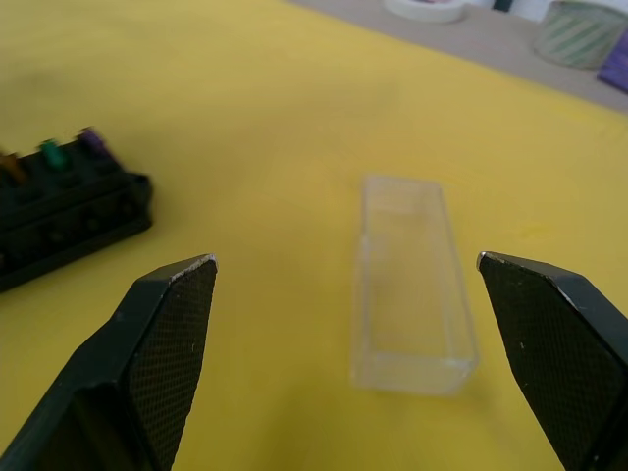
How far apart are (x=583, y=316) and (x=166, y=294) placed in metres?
0.073

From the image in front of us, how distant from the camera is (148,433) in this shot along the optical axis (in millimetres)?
61

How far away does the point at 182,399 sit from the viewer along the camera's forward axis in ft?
0.248

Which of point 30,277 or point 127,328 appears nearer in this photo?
point 127,328

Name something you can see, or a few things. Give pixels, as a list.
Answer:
- cover (412, 286)

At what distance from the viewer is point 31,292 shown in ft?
0.476

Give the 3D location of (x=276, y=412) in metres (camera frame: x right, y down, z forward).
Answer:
(-0.010, 0.051, 0.114)

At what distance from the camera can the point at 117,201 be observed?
5.91 inches

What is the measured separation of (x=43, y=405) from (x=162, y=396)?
1.7 cm

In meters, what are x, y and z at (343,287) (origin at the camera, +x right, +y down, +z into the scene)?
(0.013, 0.019, 0.152)

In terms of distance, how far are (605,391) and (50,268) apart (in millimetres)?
170

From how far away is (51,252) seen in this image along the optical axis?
0.468 ft

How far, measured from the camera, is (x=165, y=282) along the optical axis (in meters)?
0.074

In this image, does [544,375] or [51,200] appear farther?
[51,200]

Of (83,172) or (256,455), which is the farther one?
(83,172)

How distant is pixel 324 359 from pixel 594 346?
8.3cm

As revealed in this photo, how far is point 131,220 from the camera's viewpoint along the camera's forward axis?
6.16 inches

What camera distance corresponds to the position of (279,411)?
11.4 cm
